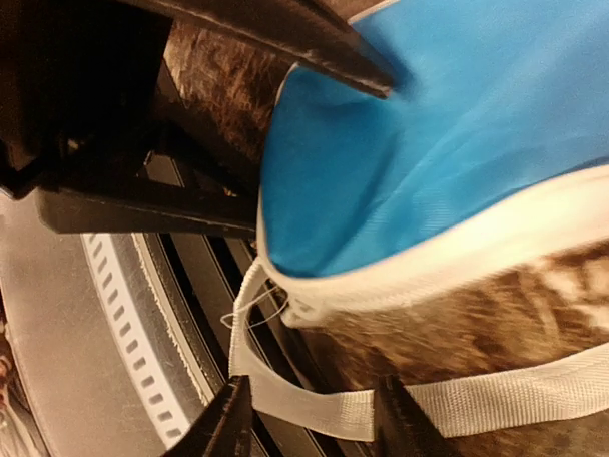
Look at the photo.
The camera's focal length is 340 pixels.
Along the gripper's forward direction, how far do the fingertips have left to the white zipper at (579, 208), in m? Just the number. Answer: 0.005
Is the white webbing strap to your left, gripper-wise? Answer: no
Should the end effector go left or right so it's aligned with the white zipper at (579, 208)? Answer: right
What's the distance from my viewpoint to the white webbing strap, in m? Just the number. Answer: 0.076
